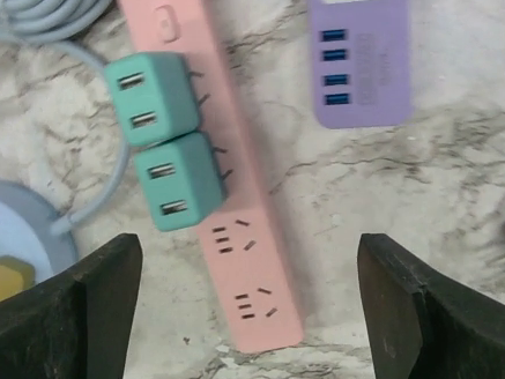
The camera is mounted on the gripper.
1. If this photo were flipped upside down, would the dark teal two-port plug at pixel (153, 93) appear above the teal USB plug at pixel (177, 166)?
No
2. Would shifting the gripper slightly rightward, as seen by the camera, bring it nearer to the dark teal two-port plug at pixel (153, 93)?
No
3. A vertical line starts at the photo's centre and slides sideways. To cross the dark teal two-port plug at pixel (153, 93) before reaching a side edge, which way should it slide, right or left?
Left
